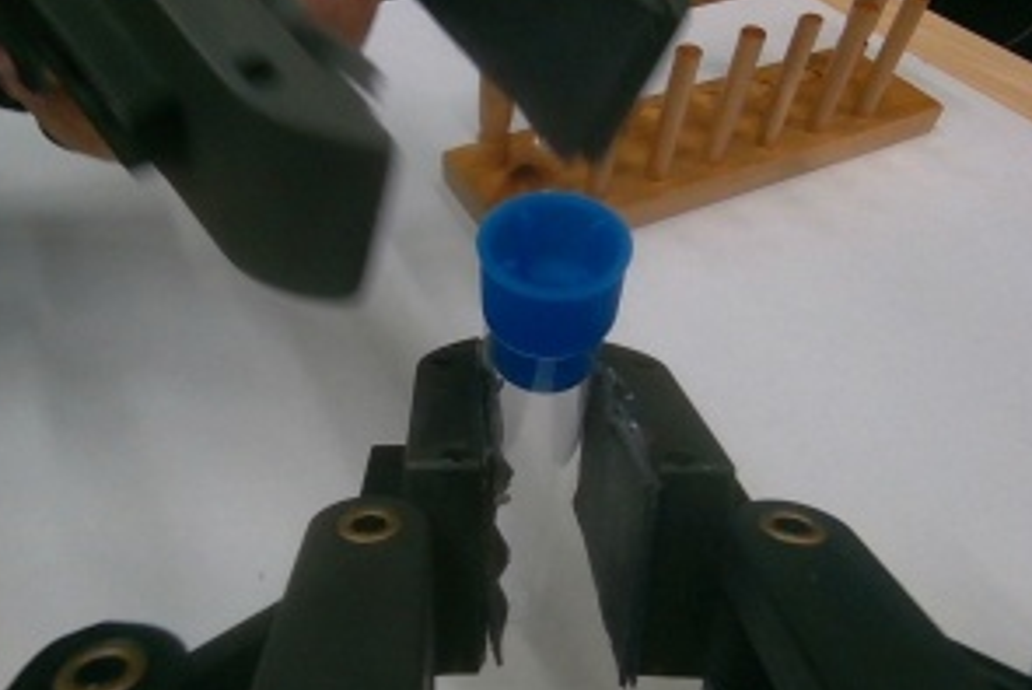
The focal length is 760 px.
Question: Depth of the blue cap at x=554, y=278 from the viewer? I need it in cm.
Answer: I'd estimate 7 centimeters.

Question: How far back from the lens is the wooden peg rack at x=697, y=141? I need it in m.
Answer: I'd say 0.34 meters.

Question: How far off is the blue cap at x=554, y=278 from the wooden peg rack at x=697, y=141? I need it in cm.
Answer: 31 centimeters

